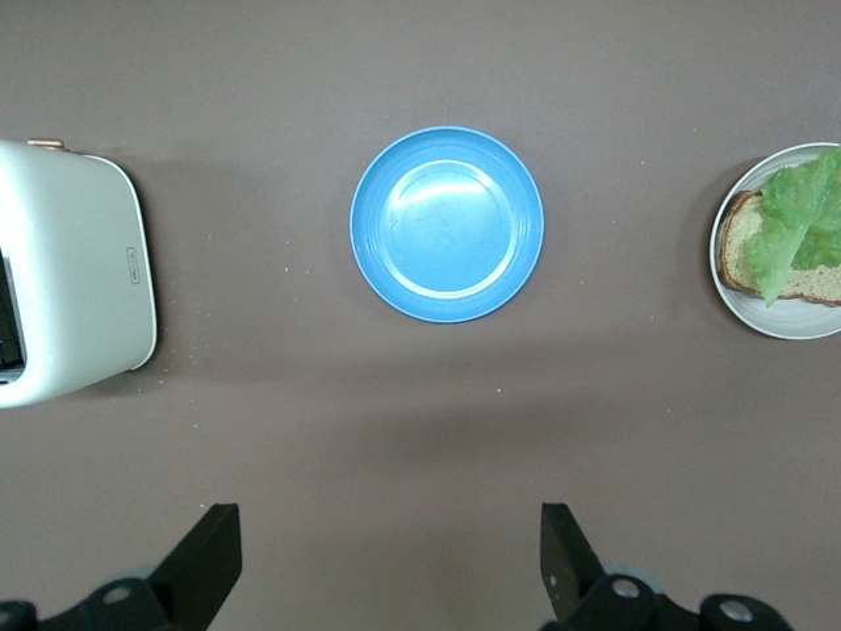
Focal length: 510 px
<question>Which of the image's two halves, left or right, should you print if you want the white toaster near [76, 299] out of the print? Return JSON.</question>
<answer>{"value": "right"}</answer>
<question>If a printed copy of the photo were rotated by 180 degrees twice, where would the white toaster near [76, 299] be, left or right? Return JSON.</question>
<answer>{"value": "left"}</answer>
